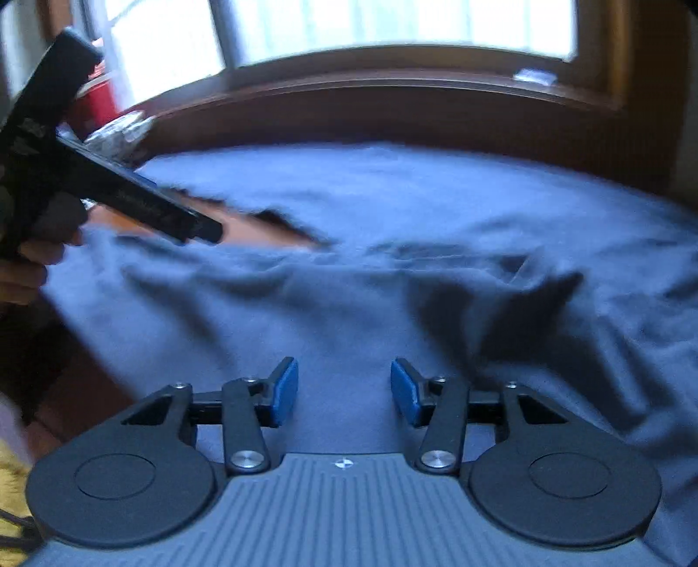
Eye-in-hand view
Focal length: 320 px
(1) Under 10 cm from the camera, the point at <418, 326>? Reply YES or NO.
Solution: NO
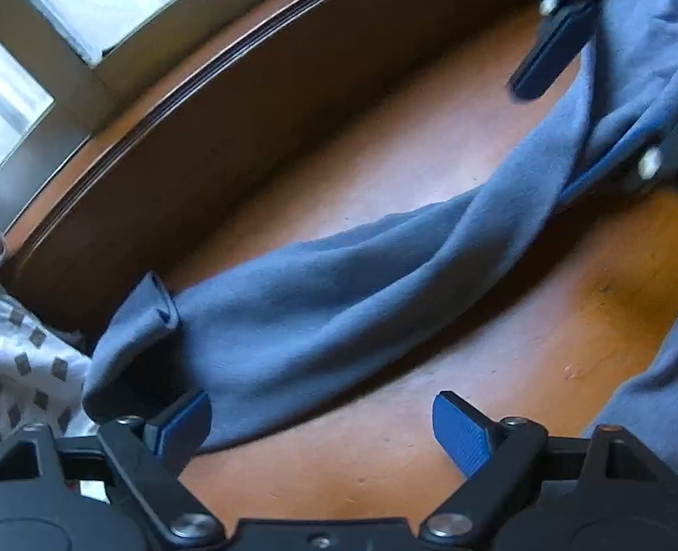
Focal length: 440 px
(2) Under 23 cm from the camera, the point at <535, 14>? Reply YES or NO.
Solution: NO
